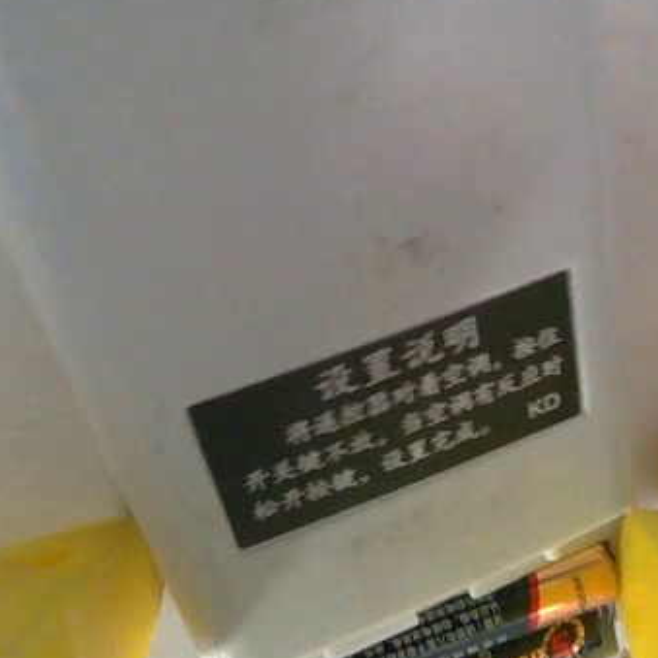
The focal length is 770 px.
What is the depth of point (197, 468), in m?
0.068
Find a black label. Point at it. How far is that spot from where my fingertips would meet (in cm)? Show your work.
Where the fingertips would meet: at (380, 550), depth ≈ 9.4 cm
Black label: at (352, 427), depth ≈ 7.1 cm
Ahead = object depth - fingertip depth = 7.1 - 9.4 = -2.3 cm
Right of the fingertips ≈ -0.3 cm
Down from the fingertips ≈ -2.0 cm
Straight-line distance = sqrt(ahead^2 + right^2 + down^2) = sqrt((-2.3)^2 + (-0.3)^2 + (-2.0)^2) = 3.1 cm
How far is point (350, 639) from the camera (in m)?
0.082
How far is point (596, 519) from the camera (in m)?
0.086
